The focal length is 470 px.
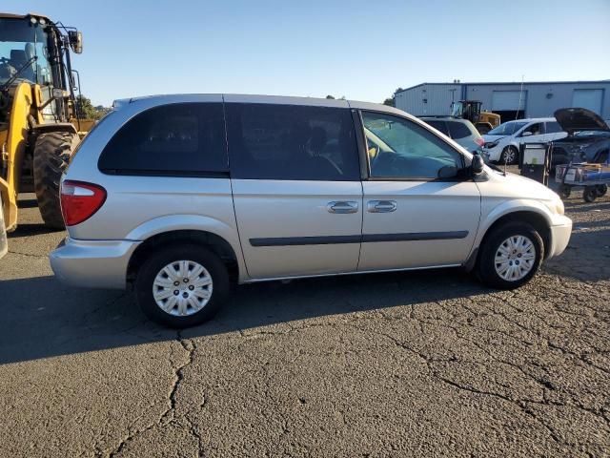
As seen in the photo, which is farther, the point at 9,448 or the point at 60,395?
the point at 60,395

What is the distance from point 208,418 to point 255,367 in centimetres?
61

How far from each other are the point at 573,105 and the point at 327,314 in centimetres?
4265

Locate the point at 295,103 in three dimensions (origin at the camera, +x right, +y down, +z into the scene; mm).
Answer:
(-79, -1089, 4117)

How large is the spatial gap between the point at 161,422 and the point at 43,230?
571 cm

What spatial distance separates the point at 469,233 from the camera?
448 centimetres

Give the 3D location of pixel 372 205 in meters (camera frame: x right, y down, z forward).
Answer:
(0.58, -0.20, 4.12)

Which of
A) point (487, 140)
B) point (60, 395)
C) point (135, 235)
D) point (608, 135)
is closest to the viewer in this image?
point (60, 395)

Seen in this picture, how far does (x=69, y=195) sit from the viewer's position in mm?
3561

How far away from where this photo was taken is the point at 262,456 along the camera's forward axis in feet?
8.02

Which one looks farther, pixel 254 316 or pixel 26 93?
pixel 26 93

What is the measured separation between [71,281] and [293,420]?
2.14 meters

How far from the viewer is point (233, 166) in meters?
3.85

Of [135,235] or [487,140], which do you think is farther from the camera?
[487,140]

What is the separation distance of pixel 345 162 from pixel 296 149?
1.47 feet

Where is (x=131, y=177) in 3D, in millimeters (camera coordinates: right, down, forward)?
(-1333, -391, 3629)

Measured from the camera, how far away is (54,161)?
267 inches

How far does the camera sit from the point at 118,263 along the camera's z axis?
3680mm

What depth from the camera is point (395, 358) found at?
342 cm

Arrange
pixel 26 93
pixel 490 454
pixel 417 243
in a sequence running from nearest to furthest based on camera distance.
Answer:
pixel 490 454
pixel 417 243
pixel 26 93

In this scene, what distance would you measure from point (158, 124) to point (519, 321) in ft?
11.2

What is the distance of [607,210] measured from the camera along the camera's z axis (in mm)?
9016

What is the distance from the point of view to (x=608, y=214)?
8.66 metres
